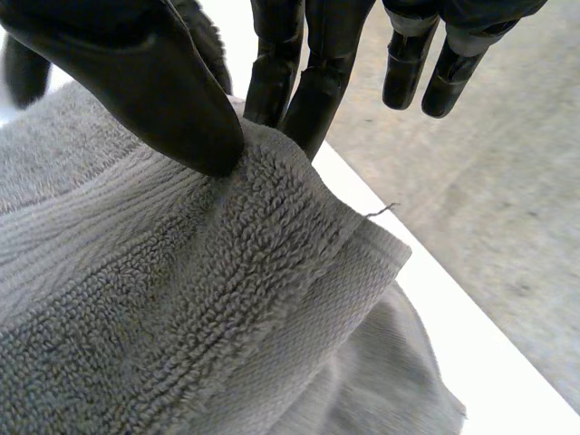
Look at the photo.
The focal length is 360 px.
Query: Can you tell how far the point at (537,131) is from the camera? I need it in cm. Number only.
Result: 56.1
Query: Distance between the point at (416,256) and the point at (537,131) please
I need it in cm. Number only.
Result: 27.4
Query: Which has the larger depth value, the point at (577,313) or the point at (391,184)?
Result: point at (391,184)
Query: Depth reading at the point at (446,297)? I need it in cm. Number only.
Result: 56.1
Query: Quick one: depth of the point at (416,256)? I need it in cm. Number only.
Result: 61.3
